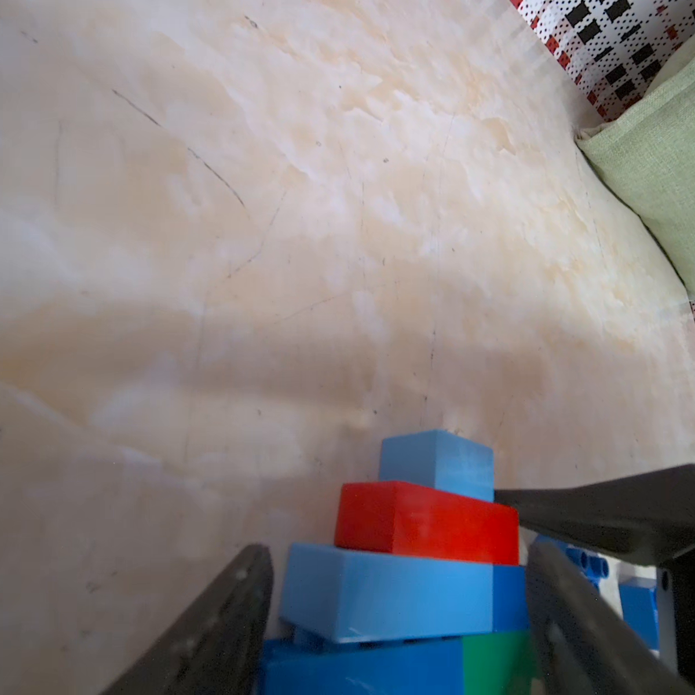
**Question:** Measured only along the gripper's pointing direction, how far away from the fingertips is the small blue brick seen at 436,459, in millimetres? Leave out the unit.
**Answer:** 40

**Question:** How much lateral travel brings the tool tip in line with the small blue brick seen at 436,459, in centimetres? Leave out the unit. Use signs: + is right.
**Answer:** +1.3

